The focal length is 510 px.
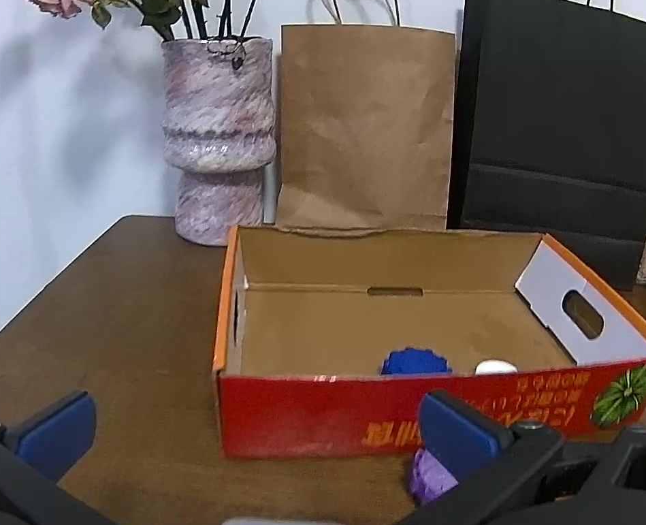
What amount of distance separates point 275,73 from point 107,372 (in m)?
0.414

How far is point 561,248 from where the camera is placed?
48.2 centimetres

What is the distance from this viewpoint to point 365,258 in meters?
0.503

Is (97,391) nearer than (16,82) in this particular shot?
Yes

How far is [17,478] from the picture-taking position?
0.216 ft

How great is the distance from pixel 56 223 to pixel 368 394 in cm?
64.3

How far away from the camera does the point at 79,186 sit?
0.696 metres

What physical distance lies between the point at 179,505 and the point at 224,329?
0.366 feet

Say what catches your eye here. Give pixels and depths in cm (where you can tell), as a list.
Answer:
- brown paper bag (365, 129): 57.4 cm
- black paper bag (562, 129): 51.3 cm
- blue ridged cap (414, 361)
- red cardboard box (406, 404): 29.0 cm

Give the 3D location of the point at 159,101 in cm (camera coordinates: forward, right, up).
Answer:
(64.1, -21.8, 22.0)

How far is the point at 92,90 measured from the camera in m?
0.636

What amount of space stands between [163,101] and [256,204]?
203 millimetres

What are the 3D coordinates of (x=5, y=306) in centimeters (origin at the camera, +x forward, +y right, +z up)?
(80.0, -58.0, -8.1)

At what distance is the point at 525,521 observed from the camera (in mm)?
62

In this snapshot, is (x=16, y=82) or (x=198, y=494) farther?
(x=16, y=82)

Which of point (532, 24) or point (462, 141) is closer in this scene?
point (532, 24)

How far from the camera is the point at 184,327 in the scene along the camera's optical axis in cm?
43.7

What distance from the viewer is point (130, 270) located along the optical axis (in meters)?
0.525
